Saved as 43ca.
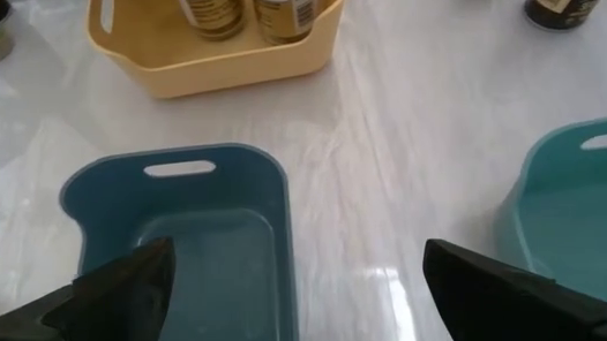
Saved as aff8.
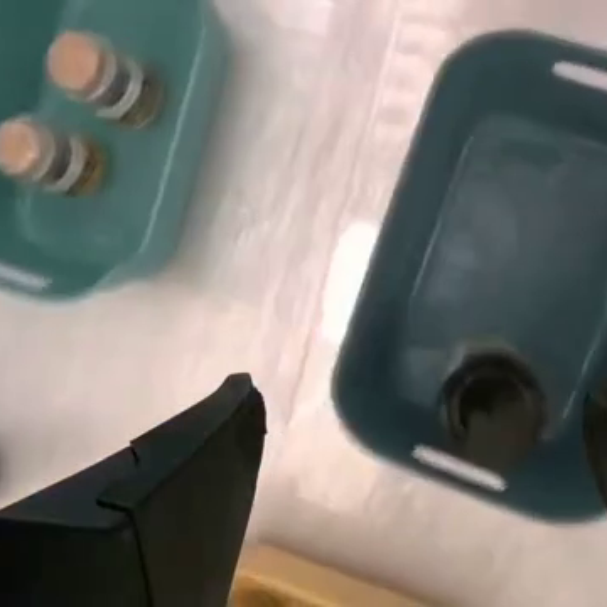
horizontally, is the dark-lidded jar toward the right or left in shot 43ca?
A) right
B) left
A
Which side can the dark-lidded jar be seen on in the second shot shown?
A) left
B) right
B
